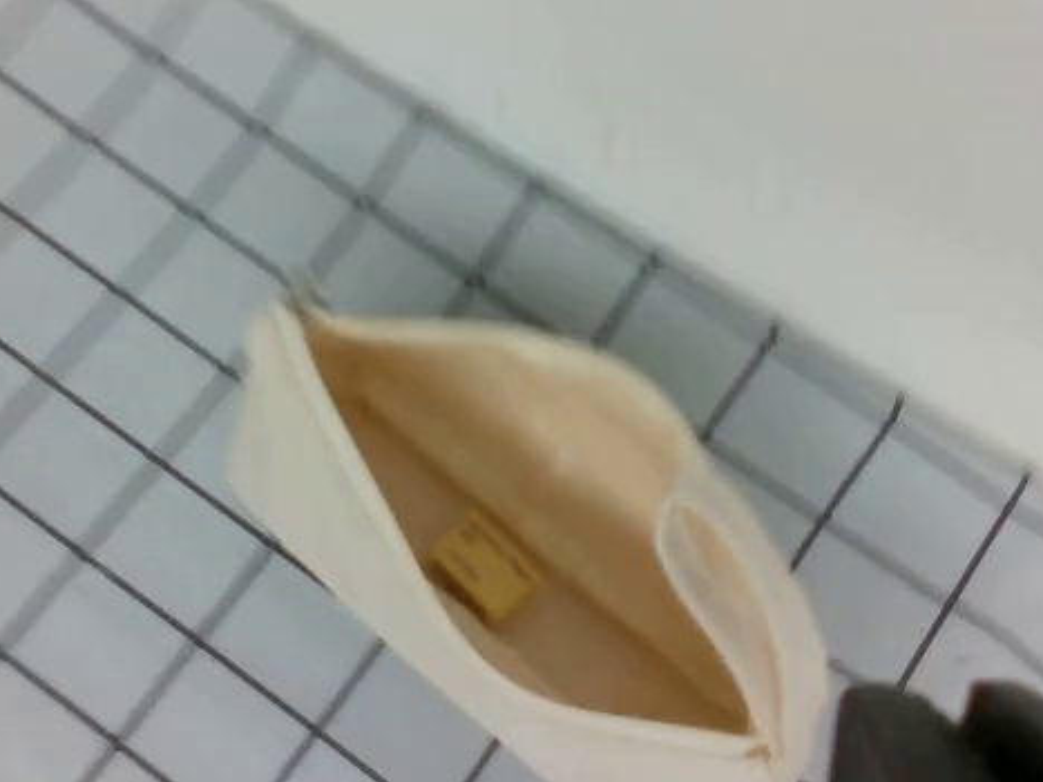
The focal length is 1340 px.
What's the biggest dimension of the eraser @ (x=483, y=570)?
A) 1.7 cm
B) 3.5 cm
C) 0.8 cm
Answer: B) 3.5 cm
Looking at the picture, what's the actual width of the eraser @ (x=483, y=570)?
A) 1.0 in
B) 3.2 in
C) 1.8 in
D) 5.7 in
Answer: A) 1.0 in
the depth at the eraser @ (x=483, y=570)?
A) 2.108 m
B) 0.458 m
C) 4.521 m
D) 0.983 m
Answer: B) 0.458 m
